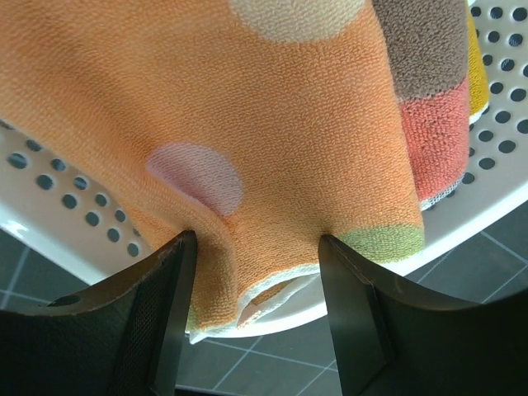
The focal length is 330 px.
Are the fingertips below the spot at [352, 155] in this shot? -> yes
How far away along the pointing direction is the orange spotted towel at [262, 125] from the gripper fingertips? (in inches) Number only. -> 0.7
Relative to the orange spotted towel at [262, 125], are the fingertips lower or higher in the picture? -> lower
